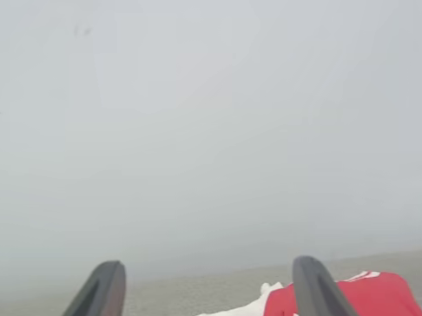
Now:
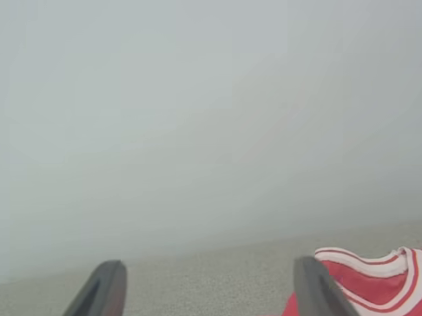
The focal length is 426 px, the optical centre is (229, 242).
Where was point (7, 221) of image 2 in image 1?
out of view
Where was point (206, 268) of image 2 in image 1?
out of view
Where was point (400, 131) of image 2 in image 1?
[252, 183]
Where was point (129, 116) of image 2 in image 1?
out of view
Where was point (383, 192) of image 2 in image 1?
[238, 238]
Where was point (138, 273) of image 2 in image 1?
out of view
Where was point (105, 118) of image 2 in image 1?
out of view
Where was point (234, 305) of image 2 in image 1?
out of view
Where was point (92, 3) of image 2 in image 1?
out of view
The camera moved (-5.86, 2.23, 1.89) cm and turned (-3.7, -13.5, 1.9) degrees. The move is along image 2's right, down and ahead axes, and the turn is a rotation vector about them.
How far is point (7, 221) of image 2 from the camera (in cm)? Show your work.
In image 1: out of view, so can't triangulate
Estimated depth: about 58.1 cm
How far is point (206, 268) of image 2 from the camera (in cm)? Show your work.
In image 1: out of view, so can't triangulate
Estimated depth: about 42.5 cm
